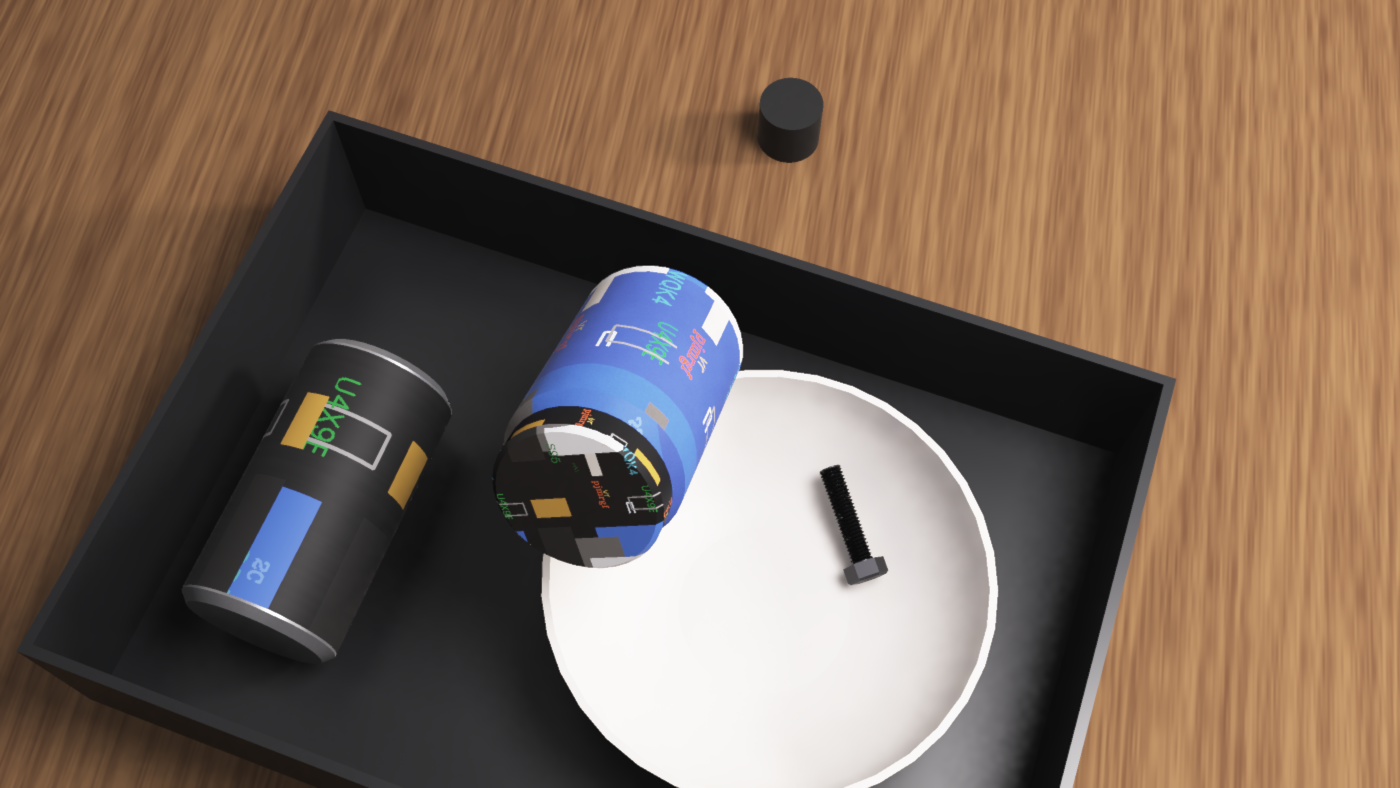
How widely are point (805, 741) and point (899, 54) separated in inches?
14.17

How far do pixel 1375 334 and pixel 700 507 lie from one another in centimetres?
32.9

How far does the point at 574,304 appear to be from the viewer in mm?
694

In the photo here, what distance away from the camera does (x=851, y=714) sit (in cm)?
60.3

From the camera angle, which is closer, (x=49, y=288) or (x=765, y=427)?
(x=765, y=427)

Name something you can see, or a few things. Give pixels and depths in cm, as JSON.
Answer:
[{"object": "bolt", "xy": [851, 530], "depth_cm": 62.5}, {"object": "jar", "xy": [618, 418], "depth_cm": 50.2}]

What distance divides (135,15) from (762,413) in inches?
15.82

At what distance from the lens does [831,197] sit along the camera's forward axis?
72.3 cm

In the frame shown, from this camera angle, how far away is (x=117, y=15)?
30.25 inches

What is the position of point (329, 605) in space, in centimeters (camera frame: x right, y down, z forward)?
(-14.5, 8.3, 58.0)

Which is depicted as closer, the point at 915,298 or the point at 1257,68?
the point at 915,298

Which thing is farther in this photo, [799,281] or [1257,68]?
[1257,68]

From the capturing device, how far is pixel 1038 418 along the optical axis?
0.66 metres

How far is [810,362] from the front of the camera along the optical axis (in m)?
0.68

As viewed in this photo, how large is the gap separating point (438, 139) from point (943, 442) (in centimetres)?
29.1

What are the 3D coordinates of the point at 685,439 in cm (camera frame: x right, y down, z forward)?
(-0.5, 1.6, 52.1)

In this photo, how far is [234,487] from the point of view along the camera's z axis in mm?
653

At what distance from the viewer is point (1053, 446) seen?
664 millimetres
